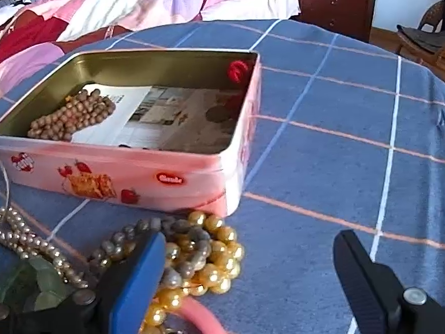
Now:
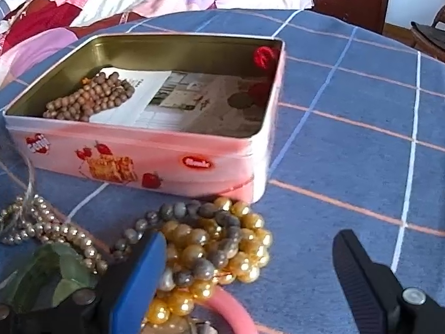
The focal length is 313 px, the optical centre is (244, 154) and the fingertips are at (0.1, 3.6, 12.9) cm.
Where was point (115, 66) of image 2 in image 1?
[97, 83]
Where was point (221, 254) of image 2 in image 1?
[188, 265]
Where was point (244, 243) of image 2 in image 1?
[214, 255]
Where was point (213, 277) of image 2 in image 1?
[182, 288]
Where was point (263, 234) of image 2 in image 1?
[235, 247]
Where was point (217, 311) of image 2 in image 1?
[191, 321]
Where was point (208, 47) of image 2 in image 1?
[186, 62]
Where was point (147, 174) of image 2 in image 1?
[125, 191]
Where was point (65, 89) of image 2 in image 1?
[49, 107]
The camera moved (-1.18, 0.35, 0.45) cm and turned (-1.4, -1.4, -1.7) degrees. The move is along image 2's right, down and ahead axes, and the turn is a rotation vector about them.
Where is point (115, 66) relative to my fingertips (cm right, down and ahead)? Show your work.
Match in image 1: (97, 83)
Lens distortion: too large to triangulate
Depth: about 30.9 cm
Right of the camera: about -14.0 cm
Down from the camera: about -9.5 cm
From the fingertips = (right, down, depth) - fingertips = (-14.0, -9.5, 30.9) - (0.1, 3.6, 12.9) = (-14.1, -13.1, 18.0) cm
Would the fingertips close on that exact spot? no
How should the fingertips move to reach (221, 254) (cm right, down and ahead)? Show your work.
Match in image 1: (188, 265)
Lens distortion: too large to triangulate
Depth: about 12.7 cm
Right of the camera: about -1.0 cm
Down from the camera: about 4.2 cm
From the fingertips = (right, down, depth) - fingertips = (-1.0, 4.2, 12.7) - (0.1, 3.6, 12.9) = (-1.1, 0.6, -0.2) cm
Would the fingertips close on that exact spot? yes
